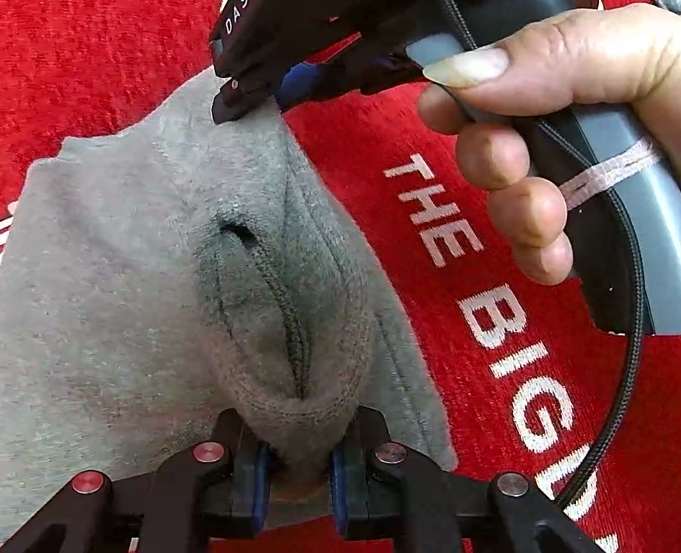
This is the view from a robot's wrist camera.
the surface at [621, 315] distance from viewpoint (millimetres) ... 85
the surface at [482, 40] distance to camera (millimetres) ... 86
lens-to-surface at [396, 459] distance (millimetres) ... 80
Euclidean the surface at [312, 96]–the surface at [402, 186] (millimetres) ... 96
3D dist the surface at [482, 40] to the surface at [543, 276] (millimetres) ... 66
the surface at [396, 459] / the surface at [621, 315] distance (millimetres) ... 69
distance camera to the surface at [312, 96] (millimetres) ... 179
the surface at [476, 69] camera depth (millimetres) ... 79
